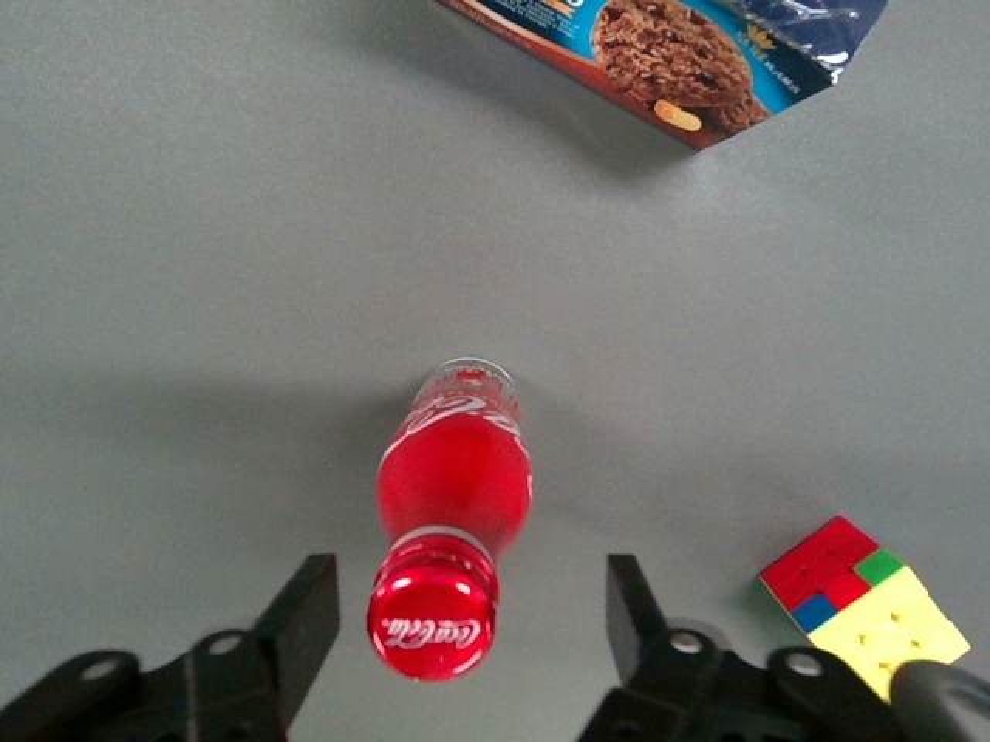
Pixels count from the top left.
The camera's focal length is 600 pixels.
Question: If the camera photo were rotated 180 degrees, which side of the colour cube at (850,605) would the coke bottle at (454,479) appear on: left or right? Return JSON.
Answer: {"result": "right"}

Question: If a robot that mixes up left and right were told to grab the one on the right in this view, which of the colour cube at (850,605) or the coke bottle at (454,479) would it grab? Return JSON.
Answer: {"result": "the coke bottle"}

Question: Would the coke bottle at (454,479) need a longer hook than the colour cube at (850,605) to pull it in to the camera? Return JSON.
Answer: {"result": "no"}

